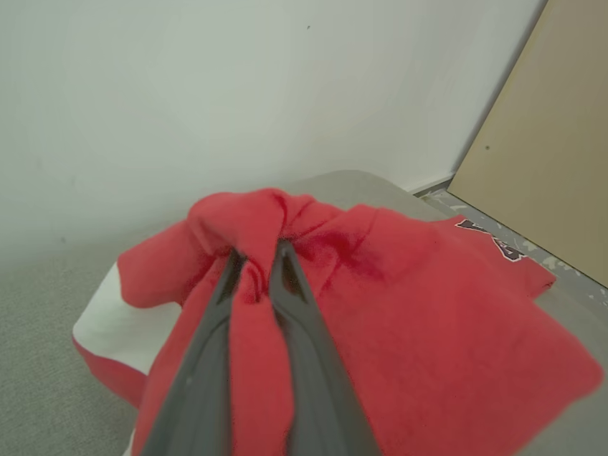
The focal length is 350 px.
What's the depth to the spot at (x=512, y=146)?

Roughly 127.8 cm

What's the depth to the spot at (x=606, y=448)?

Roughly 33.5 cm

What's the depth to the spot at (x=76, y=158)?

Roughly 41.4 cm

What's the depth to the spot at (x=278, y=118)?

Roughly 63.3 cm

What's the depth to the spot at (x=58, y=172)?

Roughly 40.6 cm

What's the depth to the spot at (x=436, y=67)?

Roughly 91.6 cm

